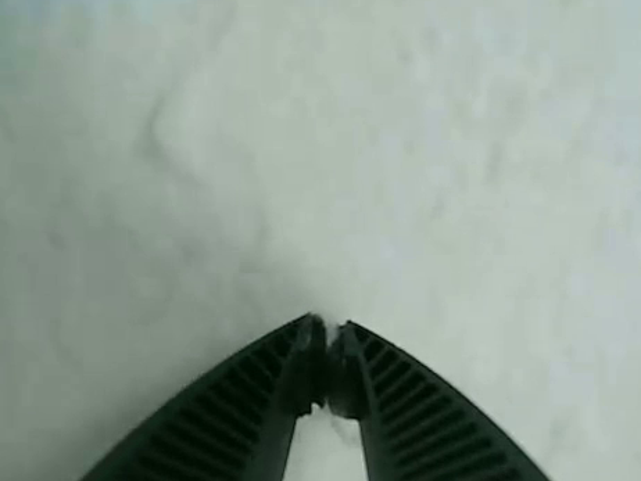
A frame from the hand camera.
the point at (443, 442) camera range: 94 millimeters
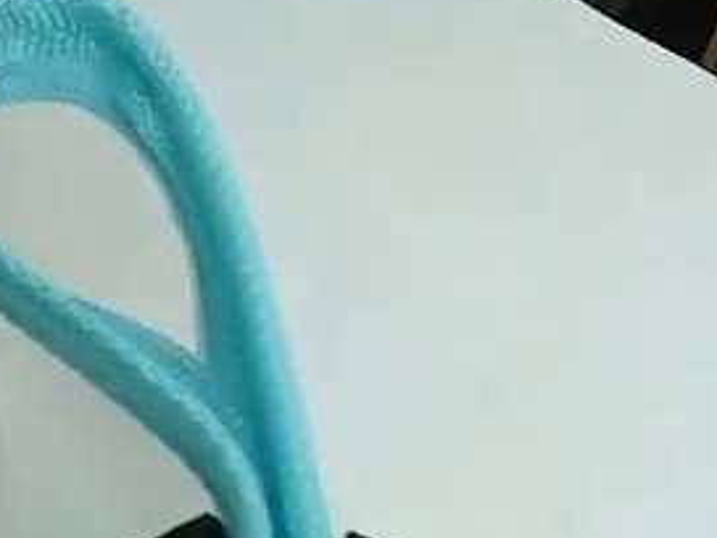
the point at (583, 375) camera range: 347 millimeters
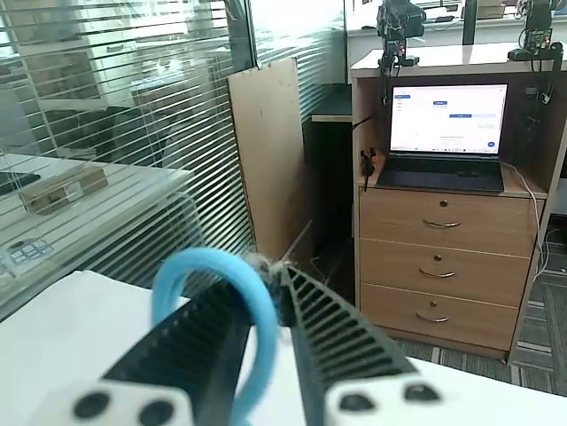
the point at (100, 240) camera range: 844 millimeters
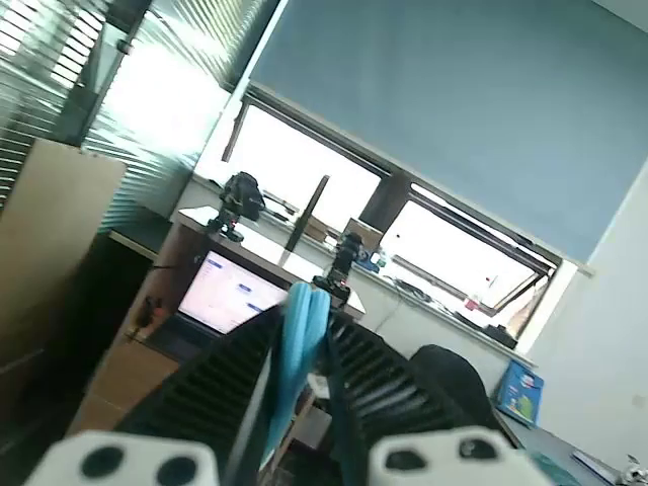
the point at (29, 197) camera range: 1104 millimeters
